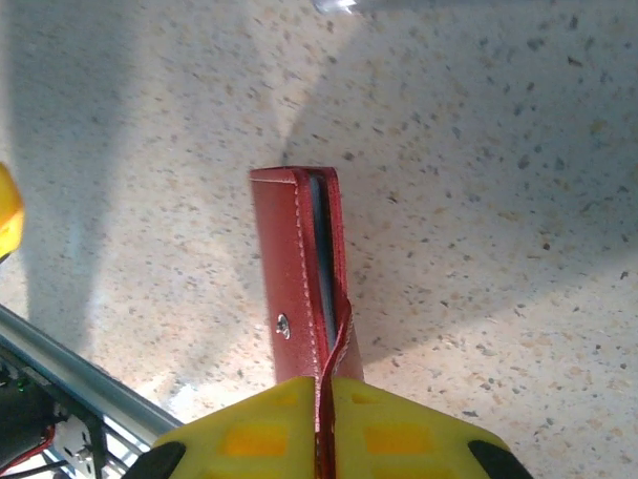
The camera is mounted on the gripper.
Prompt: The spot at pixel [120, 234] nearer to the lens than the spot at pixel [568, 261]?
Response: no

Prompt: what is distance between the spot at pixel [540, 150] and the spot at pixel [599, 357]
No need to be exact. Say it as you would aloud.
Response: sixty-eight millimetres

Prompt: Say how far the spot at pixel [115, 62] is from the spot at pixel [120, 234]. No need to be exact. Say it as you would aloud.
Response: one hundred three millimetres

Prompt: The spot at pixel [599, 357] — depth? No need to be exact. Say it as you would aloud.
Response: one hundred twenty-nine millimetres

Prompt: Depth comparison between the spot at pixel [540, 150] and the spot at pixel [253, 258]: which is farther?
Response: the spot at pixel [253, 258]

